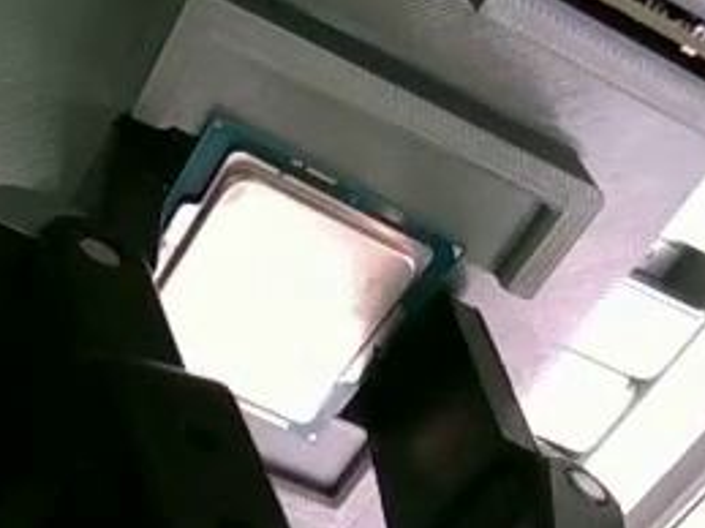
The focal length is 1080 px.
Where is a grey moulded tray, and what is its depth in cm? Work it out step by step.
Location: (488, 180)
Opposite edges: (168, 42), (580, 233)
Span in the image = sqrt((580 - 168)^2 + (233 - 42)^2) = 454 px
Real span ≈ 5.7 cm
Depth = focal length * real span / span in the image = 1080 * 5.7 / 454 = 13.6 cm
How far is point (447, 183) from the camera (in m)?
0.135
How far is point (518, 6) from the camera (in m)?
0.109
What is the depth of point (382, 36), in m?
0.135
